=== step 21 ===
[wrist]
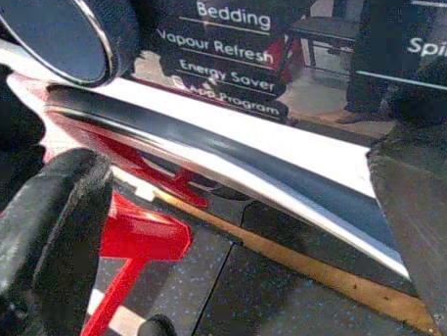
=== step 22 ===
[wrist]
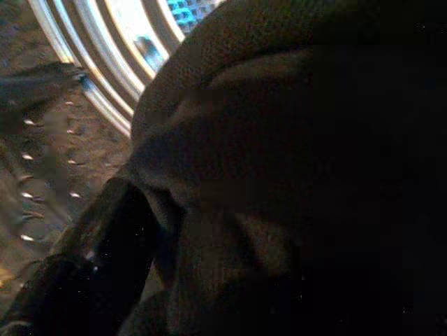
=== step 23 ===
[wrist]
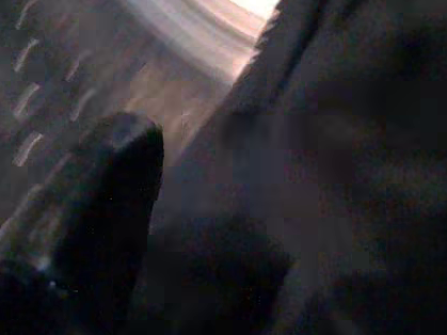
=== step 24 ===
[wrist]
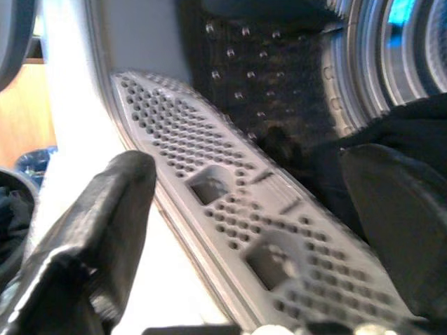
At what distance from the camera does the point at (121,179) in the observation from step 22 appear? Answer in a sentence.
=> The point at (121,179) in the observation from step 22 lies at roughly 7.6 centimeters from the camera.
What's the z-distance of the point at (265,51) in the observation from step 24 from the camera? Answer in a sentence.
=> Measured from the camera, the point at (265,51) in the observation from step 24 is 43.8 centimeters away.
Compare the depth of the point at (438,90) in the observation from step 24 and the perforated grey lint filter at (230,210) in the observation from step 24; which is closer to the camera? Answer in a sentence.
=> Of the two, the point at (438,90) in the observation from step 24 and the perforated grey lint filter at (230,210) in the observation from step 24, the one nearest the camera is the perforated grey lint filter at (230,210) in the observation from step 24.
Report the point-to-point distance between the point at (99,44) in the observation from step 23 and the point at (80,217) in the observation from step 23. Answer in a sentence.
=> The estimated distance from the point at (80,217) in the observation from step 23 to the point at (99,44) in the observation from step 23 is 37.8 centimeters.
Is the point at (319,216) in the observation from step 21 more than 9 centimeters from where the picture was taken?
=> yes
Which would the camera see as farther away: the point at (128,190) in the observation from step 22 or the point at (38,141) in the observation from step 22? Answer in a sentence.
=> Between the point at (128,190) in the observation from step 22 and the point at (38,141) in the observation from step 22, the greater distance from the camera belongs to the point at (38,141) in the observation from step 22.
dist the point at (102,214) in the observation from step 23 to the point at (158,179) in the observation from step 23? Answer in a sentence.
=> The Euclidean distance from the point at (102,214) in the observation from step 23 to the point at (158,179) in the observation from step 23 measures 1.9 centimeters.
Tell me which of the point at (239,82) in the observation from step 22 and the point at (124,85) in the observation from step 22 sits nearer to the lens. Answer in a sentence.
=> Of the point at (124,85) in the observation from step 22 and the point at (239,82) in the observation from step 22, the one nearer the lens is the point at (239,82) in the observation from step 22.
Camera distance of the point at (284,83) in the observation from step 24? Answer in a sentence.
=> The point at (284,83) in the observation from step 24 appears at a camera distance of 50.8 centimeters.
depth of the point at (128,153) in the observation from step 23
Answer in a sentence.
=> The point at (128,153) in the observation from step 23 is at a depth of 7.6 centimeters.
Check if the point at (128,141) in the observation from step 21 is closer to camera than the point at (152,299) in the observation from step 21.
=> yes
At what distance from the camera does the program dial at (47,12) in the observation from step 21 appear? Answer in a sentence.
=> The program dial at (47,12) in the observation from step 21 lies at roughly 10.4 centimeters from the camera.
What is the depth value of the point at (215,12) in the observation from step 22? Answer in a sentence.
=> The estimated depth of the point at (215,12) in the observation from step 22 from the camera is 6.4 centimeters.
